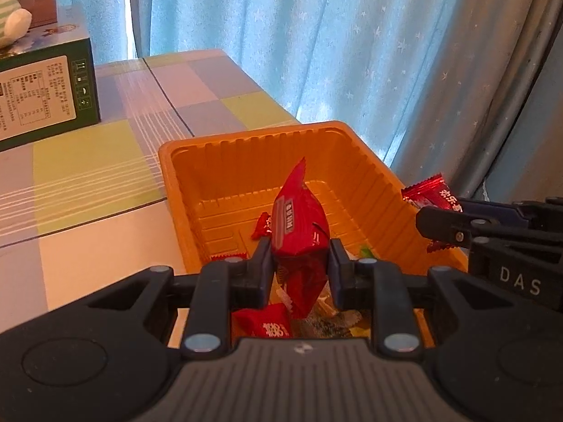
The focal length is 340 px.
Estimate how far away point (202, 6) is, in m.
0.681
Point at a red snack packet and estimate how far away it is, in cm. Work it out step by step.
Location: (300, 241)
Edges: (271, 238), (328, 239)
Apparent span = √((328 - 271)² + (239 - 238)²) = 57 px
Physical span ≈ 2.2 cm
Depth = focal length · physical span / apparent span = 340 · 2.2 / 57 = 13.1 cm
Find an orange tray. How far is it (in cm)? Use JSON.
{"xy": [221, 182], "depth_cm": 35.2}
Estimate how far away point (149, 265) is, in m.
0.280
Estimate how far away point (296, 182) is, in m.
0.150
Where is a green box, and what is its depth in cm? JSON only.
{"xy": [33, 89], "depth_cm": 33.1}
